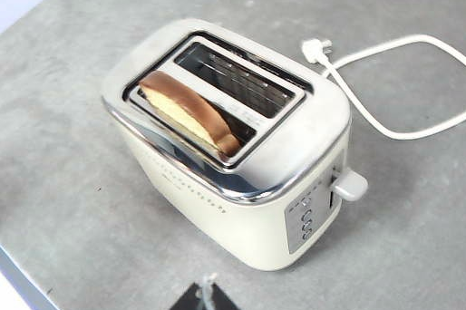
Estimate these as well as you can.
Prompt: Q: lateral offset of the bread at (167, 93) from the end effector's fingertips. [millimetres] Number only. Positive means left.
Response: +35

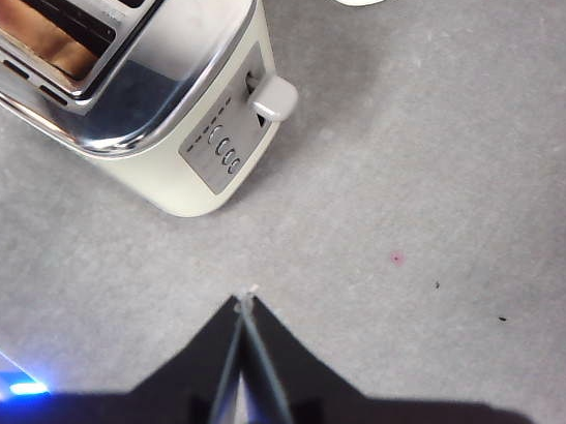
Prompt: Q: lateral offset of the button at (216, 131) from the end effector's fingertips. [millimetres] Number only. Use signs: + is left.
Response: +20

